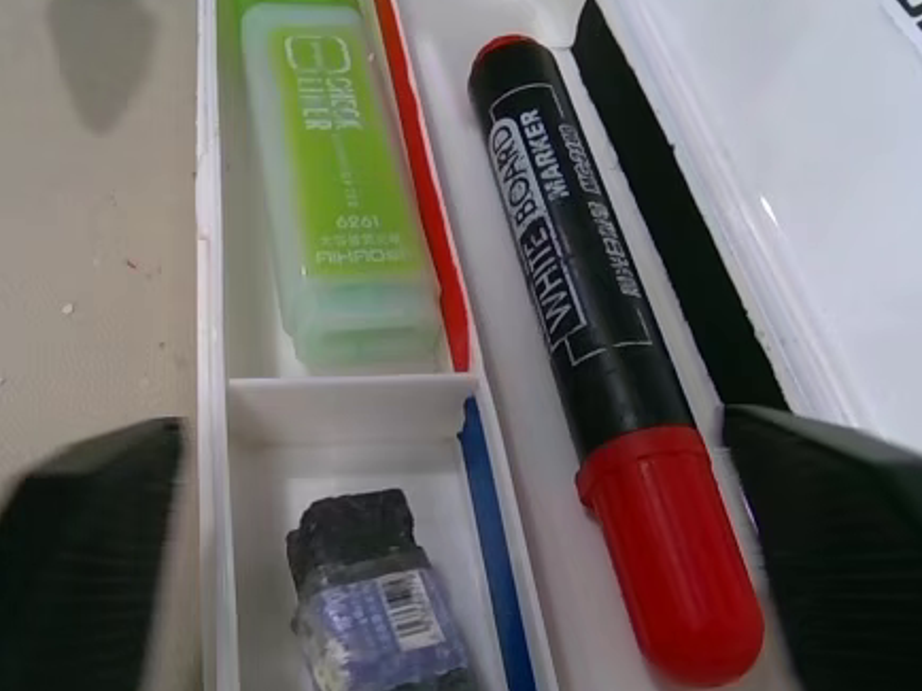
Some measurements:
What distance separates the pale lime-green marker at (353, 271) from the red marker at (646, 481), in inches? roughly 2.1 in
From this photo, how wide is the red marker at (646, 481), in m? roughly 0.018 m
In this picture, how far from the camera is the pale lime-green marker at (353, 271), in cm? roughly 13.3 cm
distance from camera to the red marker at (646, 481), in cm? roughly 12.1 cm
